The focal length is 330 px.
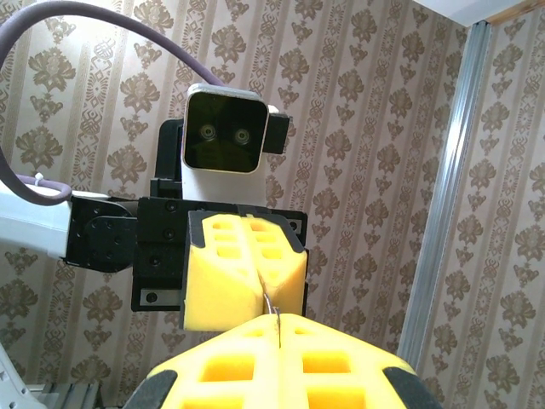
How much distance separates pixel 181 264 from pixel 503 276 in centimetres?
75.1

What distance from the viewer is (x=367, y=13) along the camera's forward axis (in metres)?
0.738

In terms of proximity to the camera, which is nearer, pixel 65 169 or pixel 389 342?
pixel 65 169

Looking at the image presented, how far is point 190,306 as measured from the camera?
12.5cm

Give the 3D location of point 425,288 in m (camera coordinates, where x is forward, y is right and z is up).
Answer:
(0.852, 0.387, -0.217)

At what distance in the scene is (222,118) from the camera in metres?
0.175

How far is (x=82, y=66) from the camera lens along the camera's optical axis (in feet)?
1.868

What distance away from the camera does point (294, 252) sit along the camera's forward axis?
0.474 feet

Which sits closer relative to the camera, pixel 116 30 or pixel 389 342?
pixel 116 30

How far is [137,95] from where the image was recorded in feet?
1.980

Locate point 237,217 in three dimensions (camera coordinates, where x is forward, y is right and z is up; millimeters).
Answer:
(166, -19, -7)

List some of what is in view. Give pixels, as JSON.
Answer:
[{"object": "keyring wire", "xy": [269, 307]}]

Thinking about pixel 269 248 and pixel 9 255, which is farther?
pixel 9 255

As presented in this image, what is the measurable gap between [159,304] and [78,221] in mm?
125

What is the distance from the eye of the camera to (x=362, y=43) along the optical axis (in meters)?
0.742

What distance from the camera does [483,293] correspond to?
2.398 feet

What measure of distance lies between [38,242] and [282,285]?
0.246m

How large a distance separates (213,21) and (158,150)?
474 mm
